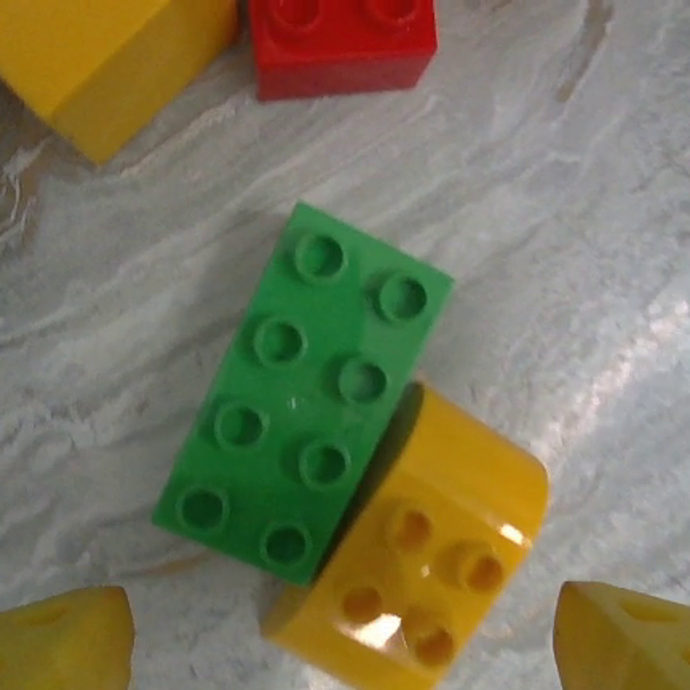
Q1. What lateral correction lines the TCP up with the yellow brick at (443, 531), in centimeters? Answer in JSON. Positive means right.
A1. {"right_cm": 1.9}

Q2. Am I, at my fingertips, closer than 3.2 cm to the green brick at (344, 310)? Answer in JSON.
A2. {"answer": false}

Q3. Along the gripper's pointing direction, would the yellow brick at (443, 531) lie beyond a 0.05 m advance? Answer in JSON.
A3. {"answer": false}

